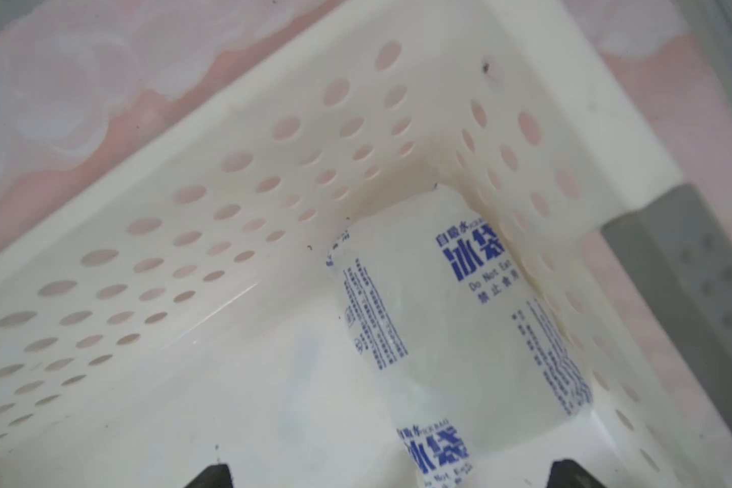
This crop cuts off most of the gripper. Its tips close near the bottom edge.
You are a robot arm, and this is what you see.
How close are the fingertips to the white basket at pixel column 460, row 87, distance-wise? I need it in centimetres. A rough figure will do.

I'd put it at 10cm.

